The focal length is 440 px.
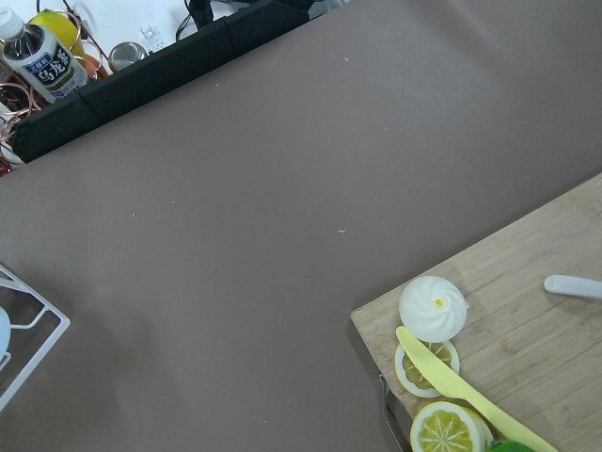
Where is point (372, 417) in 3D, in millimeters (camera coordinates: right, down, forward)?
(66, 175, 404)

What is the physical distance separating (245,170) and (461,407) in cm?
32.1

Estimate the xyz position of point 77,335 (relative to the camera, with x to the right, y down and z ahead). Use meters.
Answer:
(-0.232, 0.111, 0.453)

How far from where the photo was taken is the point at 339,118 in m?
0.509

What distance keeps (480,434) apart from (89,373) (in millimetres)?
371

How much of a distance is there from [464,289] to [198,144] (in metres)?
0.333

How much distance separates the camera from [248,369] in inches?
16.84

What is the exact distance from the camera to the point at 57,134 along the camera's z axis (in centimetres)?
51.8

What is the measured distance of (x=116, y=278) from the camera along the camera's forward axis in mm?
470

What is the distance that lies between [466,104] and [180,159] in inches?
13.20

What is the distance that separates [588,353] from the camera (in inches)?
15.46

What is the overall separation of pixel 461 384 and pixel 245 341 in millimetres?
204

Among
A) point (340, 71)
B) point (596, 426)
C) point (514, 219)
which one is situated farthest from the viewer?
point (340, 71)

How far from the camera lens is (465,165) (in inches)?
18.78

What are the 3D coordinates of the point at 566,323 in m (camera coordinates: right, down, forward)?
(0.245, 0.087, 0.403)

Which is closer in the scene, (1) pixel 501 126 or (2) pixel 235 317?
(2) pixel 235 317

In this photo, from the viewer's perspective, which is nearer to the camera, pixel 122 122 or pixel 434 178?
pixel 434 178

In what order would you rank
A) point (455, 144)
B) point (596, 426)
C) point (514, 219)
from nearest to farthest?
point (596, 426)
point (514, 219)
point (455, 144)

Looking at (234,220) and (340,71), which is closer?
(234,220)

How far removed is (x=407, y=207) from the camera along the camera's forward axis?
46.7cm

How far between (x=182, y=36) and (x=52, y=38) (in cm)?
20.9

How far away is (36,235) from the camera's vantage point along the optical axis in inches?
19.47

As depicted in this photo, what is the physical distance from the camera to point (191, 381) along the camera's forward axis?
1.406ft
